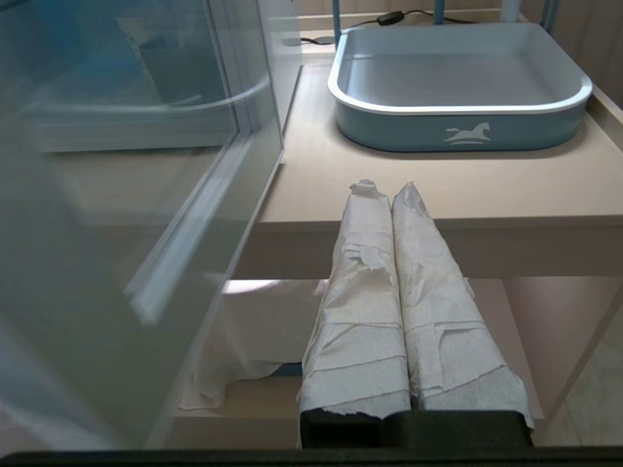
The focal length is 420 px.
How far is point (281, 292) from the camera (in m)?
0.728
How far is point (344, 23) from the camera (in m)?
0.914
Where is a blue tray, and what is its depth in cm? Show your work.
Position in the image: (461, 123)
Opposite edges: (330, 90), (591, 83)
Size in the image = sqrt((591 - 330)^2 + (90 - 83)^2) = 261 px
Physical size ≈ 33.5 cm
Depth = focal length * physical size / size in the image = 420 * 33.5 / 261 = 53.9 cm
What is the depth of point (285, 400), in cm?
82.6
